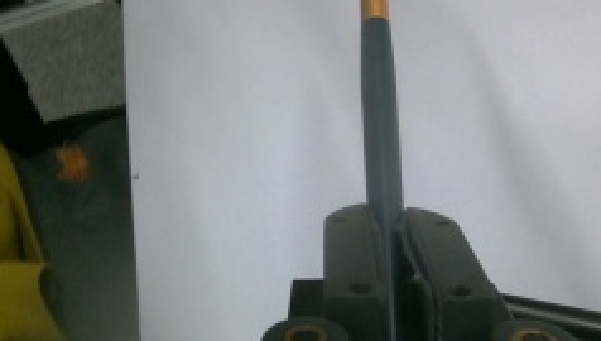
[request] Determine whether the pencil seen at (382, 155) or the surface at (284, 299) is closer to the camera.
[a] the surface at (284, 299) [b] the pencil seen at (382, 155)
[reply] b
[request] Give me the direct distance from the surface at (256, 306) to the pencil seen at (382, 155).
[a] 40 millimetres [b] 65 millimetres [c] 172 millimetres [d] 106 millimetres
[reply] d
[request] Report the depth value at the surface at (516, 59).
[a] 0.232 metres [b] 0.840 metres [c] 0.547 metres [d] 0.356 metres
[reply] a
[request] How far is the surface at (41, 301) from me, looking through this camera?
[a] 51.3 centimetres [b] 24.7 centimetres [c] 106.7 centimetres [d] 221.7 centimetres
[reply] b
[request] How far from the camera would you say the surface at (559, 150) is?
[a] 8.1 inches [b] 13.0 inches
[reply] a
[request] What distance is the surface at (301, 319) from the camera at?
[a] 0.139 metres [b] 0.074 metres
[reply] b
